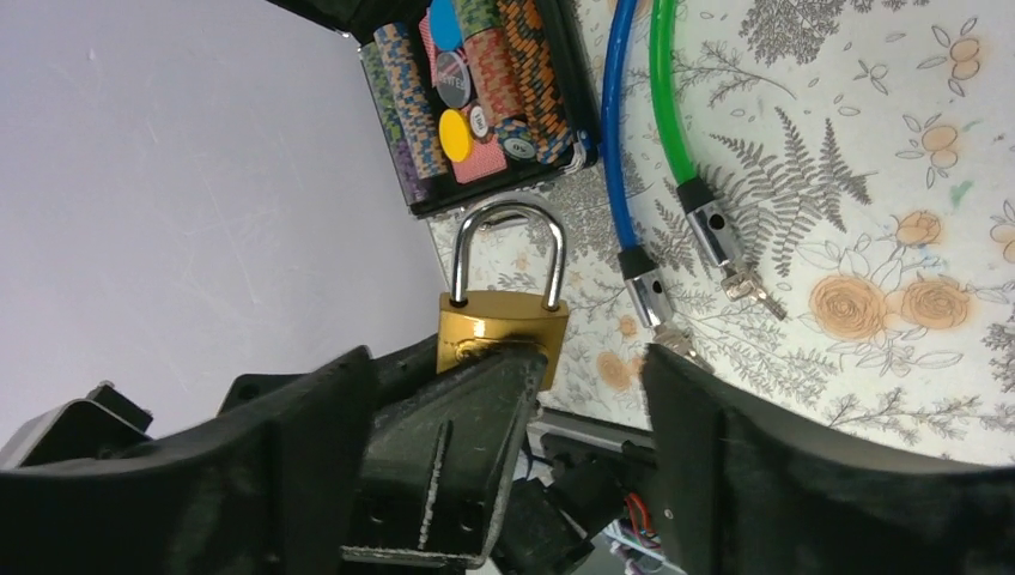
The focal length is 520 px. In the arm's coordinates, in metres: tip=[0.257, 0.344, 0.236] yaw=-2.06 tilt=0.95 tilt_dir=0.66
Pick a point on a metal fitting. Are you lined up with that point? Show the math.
Metal fitting: at (712, 228)
Where the gripper would land if it went straight down: (509, 357)
Gap right in the image ~ -0.068 m (as if seen from straight overhead; perspective puts the point's pixel right of the landing spot)
Gap up in the image ~ -0.041 m (as if seen from straight overhead; perspective puts the point's pixel above the landing spot)
Image right, in the arm's axes = (cos(yaw), sin(yaw)) = (cos(-2.06), sin(-2.06)) = (-0.470, -0.883)
Image up, in the arm's axes = (-sin(yaw), cos(yaw)) = (0.883, -0.470)
Move = gap right * image right + gap up * image up = -0.068 * (-0.470, -0.883) + (-0.041) * (0.883, -0.470) = (-0.004, 0.079) m
Goal = tip + move = (0.257, 0.344) + (-0.004, 0.079) = (0.253, 0.423) m
Distance to move = sqrt((-0.004)**2 + 0.079**2) = 0.079 m
Lined up (within 0.02 m)? 0.079 >= 0.02, so no
